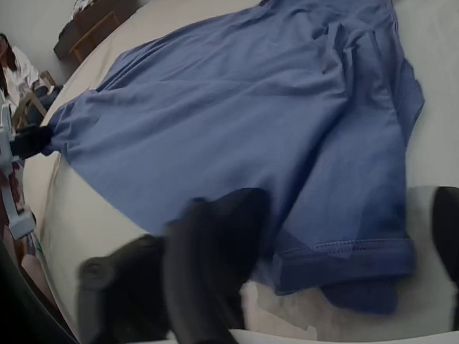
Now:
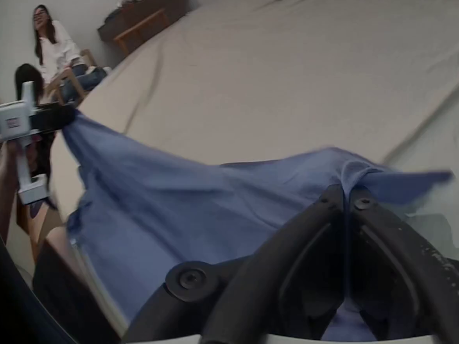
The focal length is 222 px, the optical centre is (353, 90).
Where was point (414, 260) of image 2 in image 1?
on the gripper
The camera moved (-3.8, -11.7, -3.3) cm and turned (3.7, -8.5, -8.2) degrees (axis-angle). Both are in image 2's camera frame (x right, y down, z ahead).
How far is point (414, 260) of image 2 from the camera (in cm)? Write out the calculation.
In image 1: it moves with the camera, so can't triangulate
Depth by eye: about 5.1 cm
